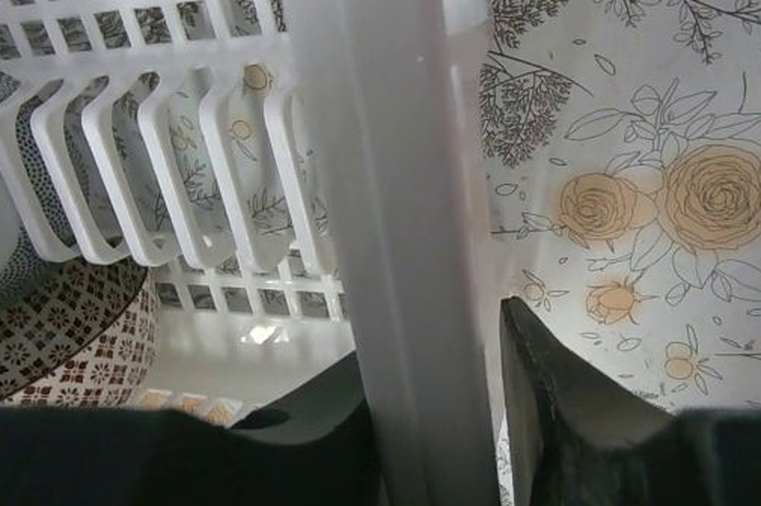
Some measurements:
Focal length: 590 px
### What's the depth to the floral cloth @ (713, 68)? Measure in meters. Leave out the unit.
0.186

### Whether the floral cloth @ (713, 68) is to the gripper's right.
yes

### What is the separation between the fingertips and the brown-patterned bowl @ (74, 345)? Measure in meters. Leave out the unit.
0.165

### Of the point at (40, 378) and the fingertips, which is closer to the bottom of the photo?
the point at (40, 378)

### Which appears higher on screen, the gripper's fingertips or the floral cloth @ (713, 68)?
the floral cloth @ (713, 68)

